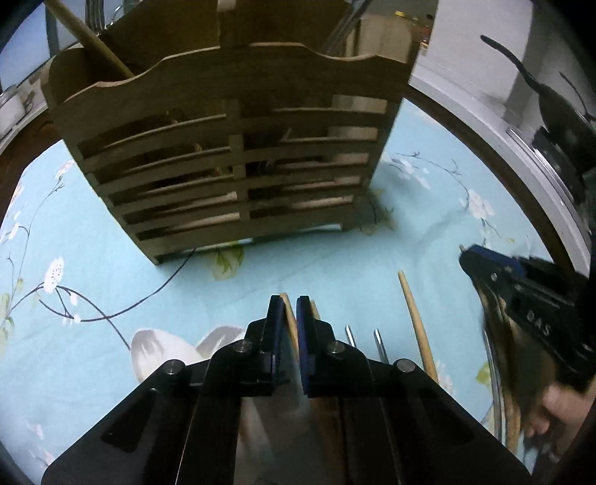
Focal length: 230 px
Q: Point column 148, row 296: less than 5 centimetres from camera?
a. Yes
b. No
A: b
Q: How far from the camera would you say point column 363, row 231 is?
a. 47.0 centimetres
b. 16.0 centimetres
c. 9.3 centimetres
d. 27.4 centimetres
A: b
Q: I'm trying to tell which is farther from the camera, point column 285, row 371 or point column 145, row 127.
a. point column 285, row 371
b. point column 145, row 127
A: a
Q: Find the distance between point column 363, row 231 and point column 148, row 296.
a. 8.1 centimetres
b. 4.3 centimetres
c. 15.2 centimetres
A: c
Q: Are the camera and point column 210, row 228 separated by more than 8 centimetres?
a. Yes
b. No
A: a
